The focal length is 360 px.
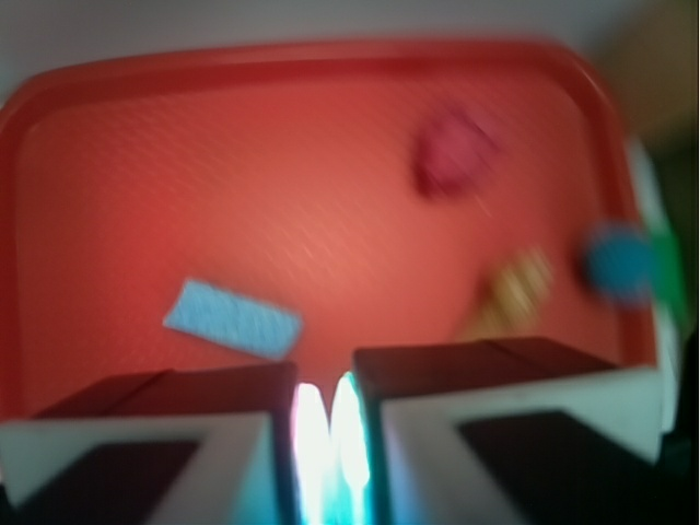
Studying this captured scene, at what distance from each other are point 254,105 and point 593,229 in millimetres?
219

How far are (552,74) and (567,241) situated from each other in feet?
0.35

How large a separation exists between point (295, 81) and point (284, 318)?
136mm

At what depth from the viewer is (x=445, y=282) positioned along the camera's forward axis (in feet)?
0.68

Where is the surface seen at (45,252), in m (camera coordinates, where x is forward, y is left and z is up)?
(0.190, 0.159, 0.009)

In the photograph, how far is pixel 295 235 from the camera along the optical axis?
0.20m

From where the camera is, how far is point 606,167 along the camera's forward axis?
214mm

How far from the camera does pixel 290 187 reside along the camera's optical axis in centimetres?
20.3

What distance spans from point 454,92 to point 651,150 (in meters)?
0.14

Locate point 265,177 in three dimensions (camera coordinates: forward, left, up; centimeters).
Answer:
(20.2, 3.8, 5.1)

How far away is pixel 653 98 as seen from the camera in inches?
7.38

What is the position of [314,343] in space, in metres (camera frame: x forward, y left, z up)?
(0.199, 0.010, -0.042)

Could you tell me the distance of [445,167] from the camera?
0.614 feet

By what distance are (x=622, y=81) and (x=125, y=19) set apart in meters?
0.30

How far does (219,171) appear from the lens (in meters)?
0.20

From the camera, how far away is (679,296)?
21.6 centimetres

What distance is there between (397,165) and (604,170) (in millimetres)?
134

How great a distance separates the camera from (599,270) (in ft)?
0.64
